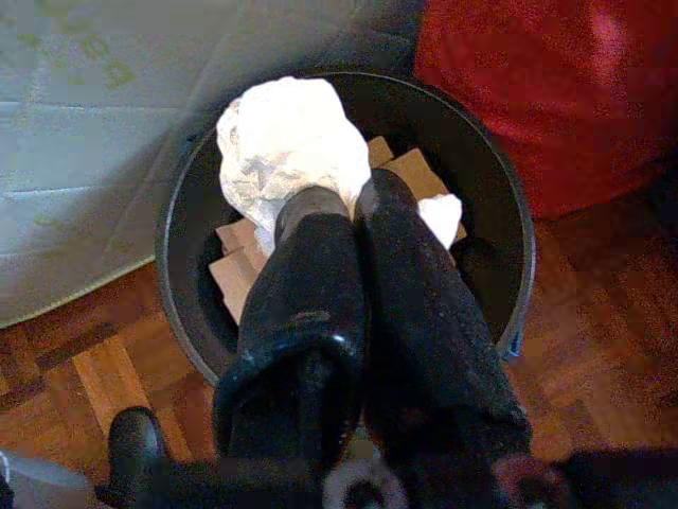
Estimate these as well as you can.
> What distance separates the round black bin at (x=499, y=211) from the camera?
Approximately 34.0 centimeters.
> Am I right that pixel (x=22, y=65) is closer to the camera than pixel (x=85, y=173), or not?
yes
> Judge whether pixel (x=227, y=322) lies more than 60 centimeters away from the camera.
no
> Next: depth of pixel (x=193, y=309) minus depth of pixel (x=210, y=48).
Around 5.5 centimeters deeper.
